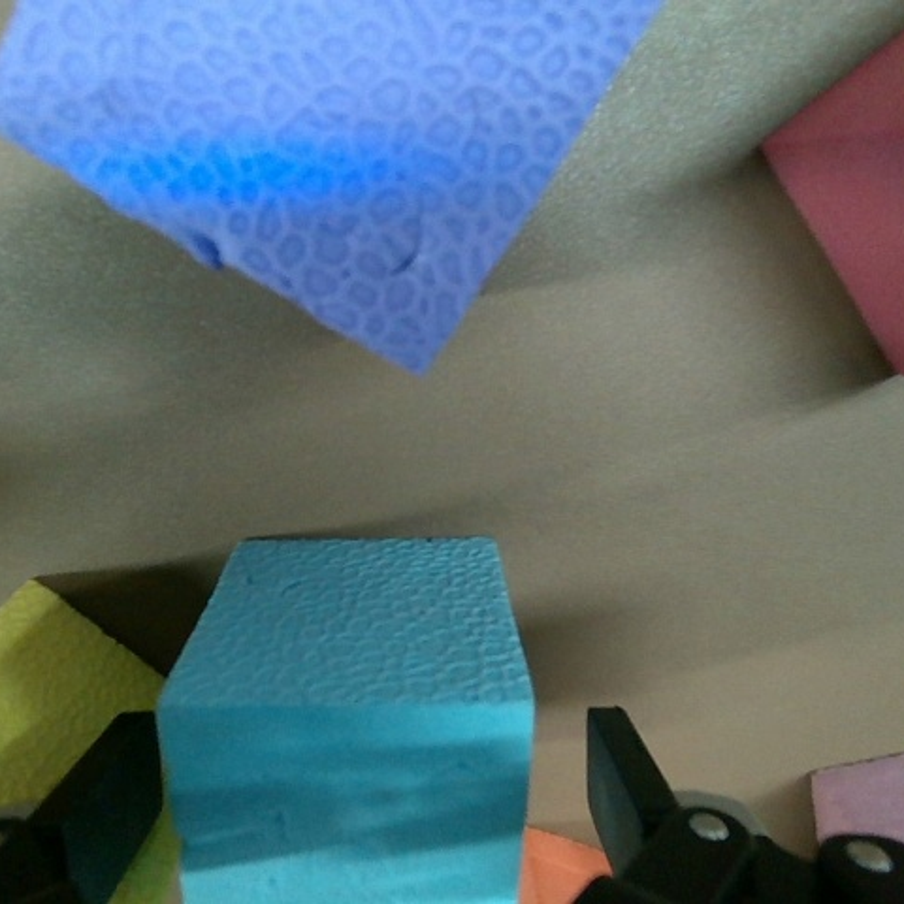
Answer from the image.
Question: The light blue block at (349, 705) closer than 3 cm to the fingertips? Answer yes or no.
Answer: No

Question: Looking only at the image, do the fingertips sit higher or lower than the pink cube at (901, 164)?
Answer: Lower

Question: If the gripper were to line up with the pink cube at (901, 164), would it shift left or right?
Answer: right

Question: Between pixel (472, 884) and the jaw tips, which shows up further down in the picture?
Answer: Pixel (472, 884)

